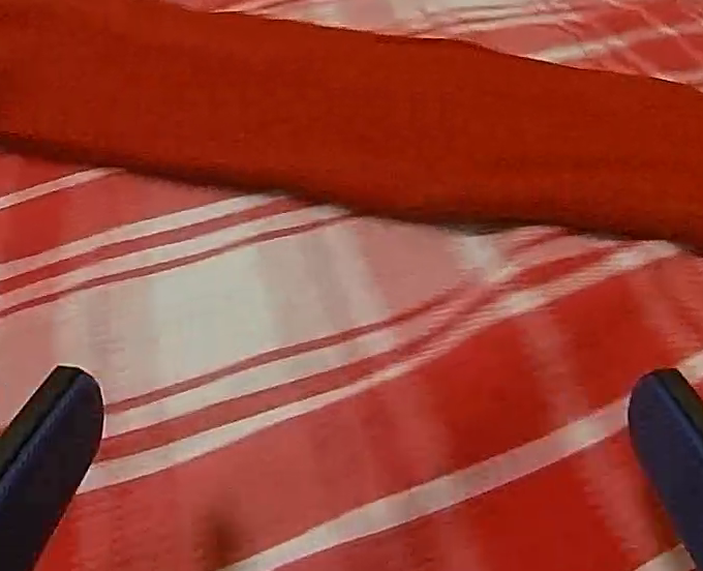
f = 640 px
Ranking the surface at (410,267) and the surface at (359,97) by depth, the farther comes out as the surface at (359,97).
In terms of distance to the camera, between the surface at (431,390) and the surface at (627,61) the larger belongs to the surface at (627,61).
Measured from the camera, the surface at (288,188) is 0.218 m away.
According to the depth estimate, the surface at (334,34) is 0.288 m from the camera.
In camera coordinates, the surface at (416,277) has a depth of 0.190 m.
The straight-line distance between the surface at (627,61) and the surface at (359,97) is 0.135 m.
